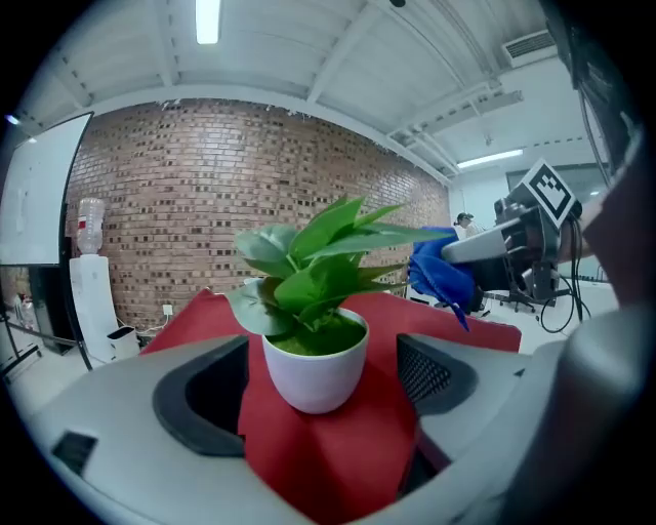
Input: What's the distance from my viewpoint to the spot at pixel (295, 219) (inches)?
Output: The depth is 66.5 inches.
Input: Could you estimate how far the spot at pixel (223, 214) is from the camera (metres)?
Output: Looks like 1.340 metres.
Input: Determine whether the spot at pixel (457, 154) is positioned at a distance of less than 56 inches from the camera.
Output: No.
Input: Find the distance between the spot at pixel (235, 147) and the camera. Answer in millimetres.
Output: The spot at pixel (235, 147) sits about 1319 millimetres away.
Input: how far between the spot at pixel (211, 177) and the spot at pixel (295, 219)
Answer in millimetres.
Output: I'd say 997 millimetres.
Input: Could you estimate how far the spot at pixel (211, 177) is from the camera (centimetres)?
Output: It's roughly 124.7 centimetres from the lens.
